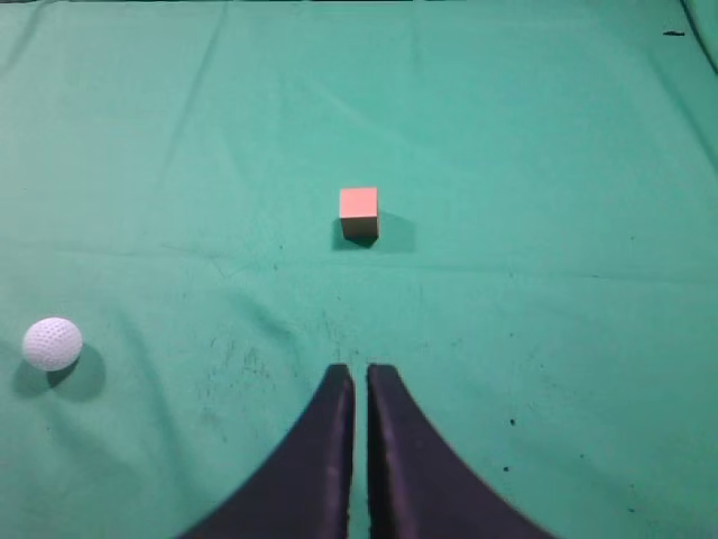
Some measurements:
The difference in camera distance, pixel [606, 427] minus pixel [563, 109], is -15.9 cm.
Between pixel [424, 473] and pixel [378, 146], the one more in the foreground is pixel [424, 473].
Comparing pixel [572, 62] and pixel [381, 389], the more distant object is pixel [572, 62].
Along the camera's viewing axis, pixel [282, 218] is 49.3 cm out.
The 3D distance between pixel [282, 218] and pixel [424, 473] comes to 42.9 cm.
